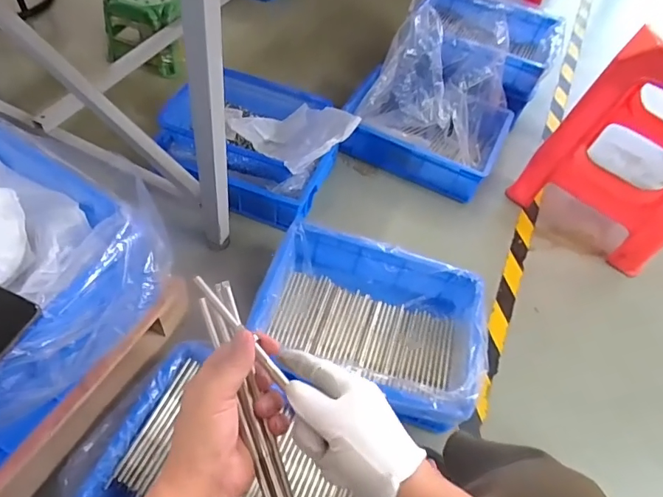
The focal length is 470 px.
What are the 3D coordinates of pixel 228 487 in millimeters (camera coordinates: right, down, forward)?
(-73, 170, 332)

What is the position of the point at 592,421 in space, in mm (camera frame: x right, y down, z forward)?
(504, 337, 974)

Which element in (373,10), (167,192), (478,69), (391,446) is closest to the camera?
(391,446)

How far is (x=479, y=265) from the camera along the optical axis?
1.22m

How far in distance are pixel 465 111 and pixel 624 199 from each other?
1.430 feet

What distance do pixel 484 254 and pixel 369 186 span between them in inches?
13.69

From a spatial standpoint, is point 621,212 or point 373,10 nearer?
point 621,212

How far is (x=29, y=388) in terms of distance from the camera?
1.782 feet

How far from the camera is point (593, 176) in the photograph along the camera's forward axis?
122.4 cm

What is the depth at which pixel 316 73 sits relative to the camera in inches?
77.25

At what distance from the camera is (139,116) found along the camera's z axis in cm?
149.2

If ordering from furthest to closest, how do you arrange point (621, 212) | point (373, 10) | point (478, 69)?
1. point (373, 10)
2. point (478, 69)
3. point (621, 212)

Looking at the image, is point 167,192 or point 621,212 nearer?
point 167,192

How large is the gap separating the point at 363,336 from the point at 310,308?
12.2 cm

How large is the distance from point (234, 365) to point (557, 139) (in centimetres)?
121.0

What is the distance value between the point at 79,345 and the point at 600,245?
1.21 meters

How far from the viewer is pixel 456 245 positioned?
1.29 m

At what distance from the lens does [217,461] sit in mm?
328

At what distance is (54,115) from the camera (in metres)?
1.04

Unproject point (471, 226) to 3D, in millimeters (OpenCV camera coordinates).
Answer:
(373, -60, 1317)

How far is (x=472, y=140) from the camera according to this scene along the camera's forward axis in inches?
53.39

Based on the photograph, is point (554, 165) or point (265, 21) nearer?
point (554, 165)

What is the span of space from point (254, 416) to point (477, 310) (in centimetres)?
65.4
